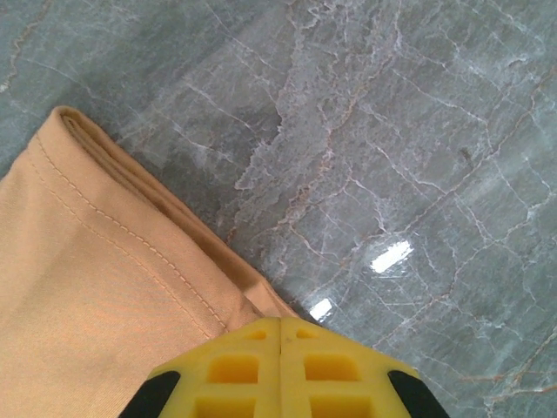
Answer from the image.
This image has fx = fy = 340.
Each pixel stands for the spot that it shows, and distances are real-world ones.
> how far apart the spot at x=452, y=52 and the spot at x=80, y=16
12.9 cm
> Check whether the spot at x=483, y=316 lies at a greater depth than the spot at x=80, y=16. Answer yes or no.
yes
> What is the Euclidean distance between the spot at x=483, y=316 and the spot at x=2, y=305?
18.8 cm
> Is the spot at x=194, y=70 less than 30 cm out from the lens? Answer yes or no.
yes
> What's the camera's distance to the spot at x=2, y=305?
11.9 cm
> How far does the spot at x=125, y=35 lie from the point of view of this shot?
11.2 cm
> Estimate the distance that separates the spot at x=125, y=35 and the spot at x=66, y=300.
9.4 cm
